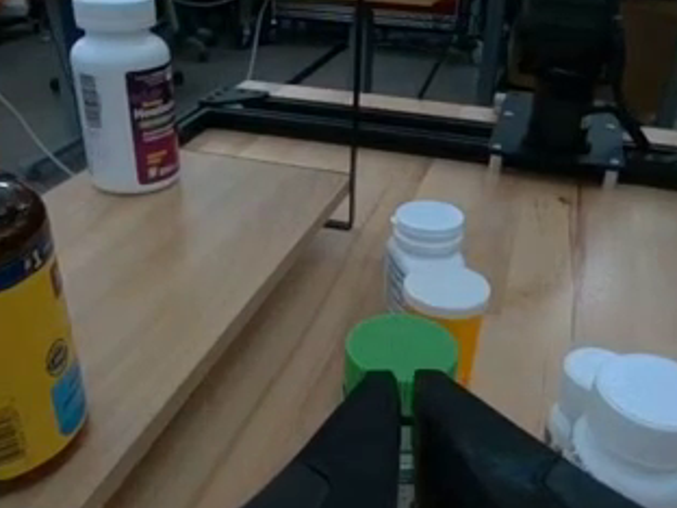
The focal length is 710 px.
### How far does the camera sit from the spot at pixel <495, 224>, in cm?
58.5 cm

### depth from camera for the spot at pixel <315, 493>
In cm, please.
6.6 cm

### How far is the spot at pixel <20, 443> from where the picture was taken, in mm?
259 mm

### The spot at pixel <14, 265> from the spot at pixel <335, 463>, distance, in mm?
197 mm

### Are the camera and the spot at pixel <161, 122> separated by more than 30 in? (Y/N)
N

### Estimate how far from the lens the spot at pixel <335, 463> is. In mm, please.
72 mm

